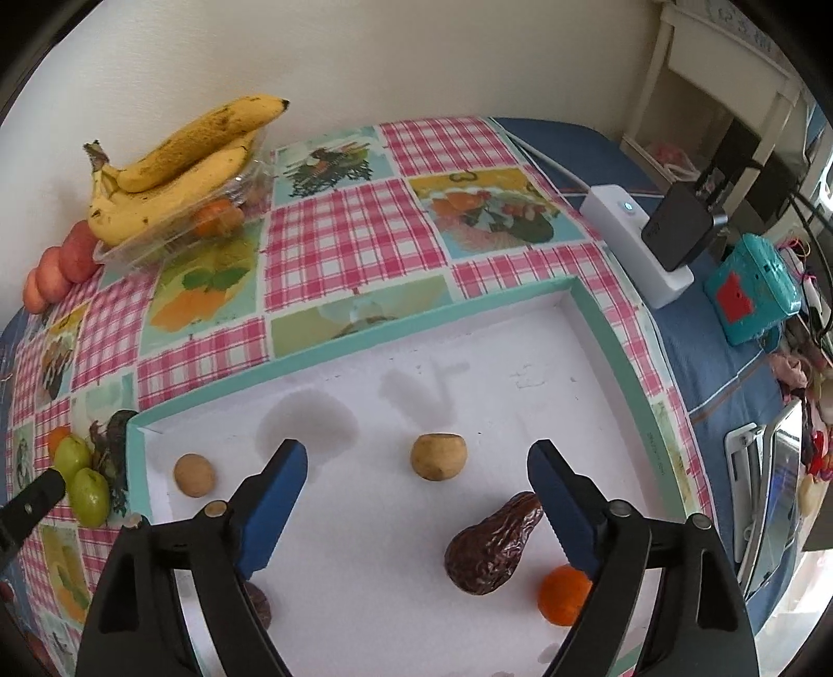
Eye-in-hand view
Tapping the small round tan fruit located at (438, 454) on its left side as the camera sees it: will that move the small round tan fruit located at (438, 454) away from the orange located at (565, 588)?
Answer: No.
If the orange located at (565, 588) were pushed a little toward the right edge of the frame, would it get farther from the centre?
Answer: Yes.
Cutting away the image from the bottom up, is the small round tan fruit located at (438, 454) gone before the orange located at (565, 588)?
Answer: No.
